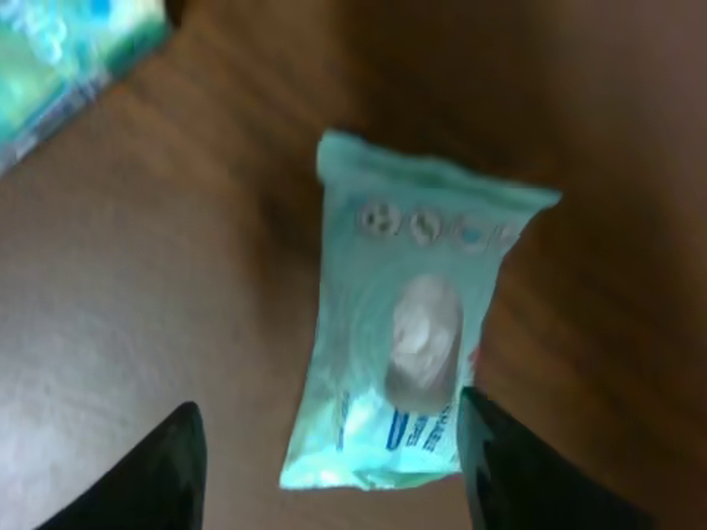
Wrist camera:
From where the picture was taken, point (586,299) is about 22.3 cm away.
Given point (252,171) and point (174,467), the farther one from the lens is point (252,171).
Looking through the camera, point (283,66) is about 16.9 cm away.
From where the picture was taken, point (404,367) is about 15.0 cm away.
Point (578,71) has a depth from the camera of 21.1 cm.
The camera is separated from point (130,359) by 15.9 cm.
